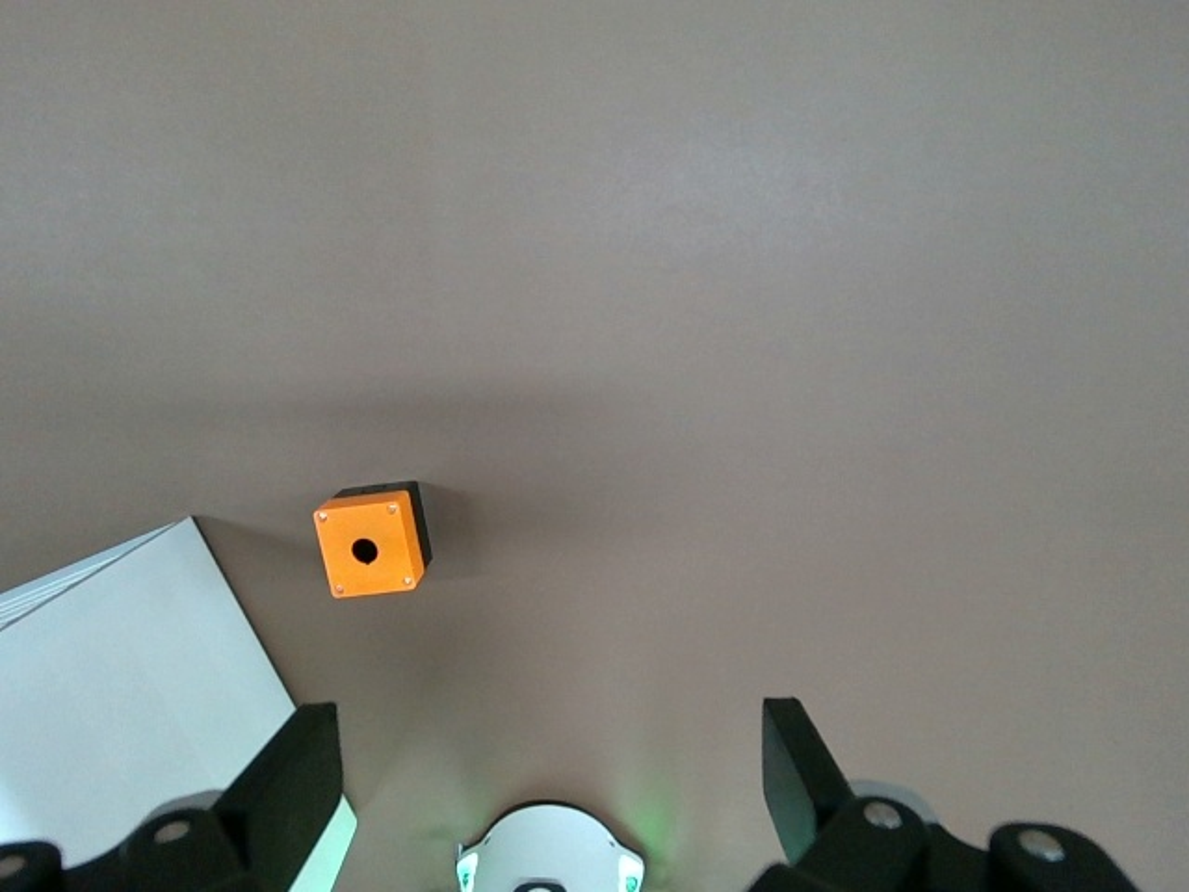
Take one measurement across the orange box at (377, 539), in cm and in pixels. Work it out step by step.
Real size: about 8.6 cm
Opposite edges: (322, 549), (427, 532)
Apparent size = sqrt((427 - 322)^2 + (549 - 532)^2) = 106 px
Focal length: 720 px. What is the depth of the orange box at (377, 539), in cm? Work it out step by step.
Depth = focal length * real size / apparent size = 720 * 8.6 / 106 = 58.4 cm
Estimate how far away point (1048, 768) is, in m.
0.700
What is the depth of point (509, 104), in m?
0.562
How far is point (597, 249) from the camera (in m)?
0.588
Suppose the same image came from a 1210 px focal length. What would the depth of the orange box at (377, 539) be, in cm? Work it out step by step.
Depth = focal length * real size / apparent size = 1210 * 8.6 / 106 = 98.2 cm
